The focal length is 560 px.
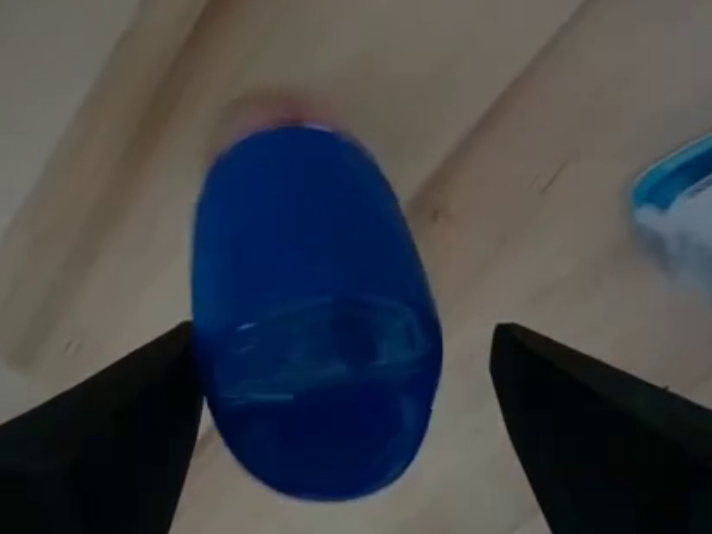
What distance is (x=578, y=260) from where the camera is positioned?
196 millimetres

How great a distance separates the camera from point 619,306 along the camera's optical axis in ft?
0.677

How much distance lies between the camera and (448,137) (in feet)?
0.556

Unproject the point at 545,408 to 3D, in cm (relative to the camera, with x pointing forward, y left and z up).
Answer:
(9.2, -3.0, -2.2)

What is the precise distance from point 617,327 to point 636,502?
0.150 meters

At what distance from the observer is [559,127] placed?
173 millimetres

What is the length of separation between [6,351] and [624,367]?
0.728ft

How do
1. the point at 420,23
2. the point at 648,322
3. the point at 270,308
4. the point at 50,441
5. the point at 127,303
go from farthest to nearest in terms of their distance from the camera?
the point at 648,322 → the point at 127,303 → the point at 420,23 → the point at 270,308 → the point at 50,441

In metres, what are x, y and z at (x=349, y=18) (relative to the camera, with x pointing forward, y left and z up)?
(0.150, 0.002, 0.067)

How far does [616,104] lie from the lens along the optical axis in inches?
6.82

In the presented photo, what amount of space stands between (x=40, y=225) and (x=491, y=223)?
0.461 feet

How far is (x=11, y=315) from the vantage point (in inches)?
6.77

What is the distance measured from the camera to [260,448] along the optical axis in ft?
0.301

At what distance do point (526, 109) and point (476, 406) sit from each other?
111 mm

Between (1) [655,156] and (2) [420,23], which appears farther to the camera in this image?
(1) [655,156]

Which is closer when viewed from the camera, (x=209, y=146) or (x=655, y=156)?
(x=209, y=146)

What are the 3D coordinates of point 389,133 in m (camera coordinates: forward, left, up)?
(0.166, -0.010, 0.039)

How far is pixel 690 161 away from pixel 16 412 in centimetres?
23.5

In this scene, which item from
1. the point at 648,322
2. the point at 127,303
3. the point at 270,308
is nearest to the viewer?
the point at 270,308

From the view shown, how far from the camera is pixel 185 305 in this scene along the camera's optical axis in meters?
0.181

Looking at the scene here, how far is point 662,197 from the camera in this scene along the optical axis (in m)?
0.171

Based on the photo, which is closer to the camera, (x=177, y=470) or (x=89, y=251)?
(x=177, y=470)

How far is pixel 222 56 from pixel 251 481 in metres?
0.159
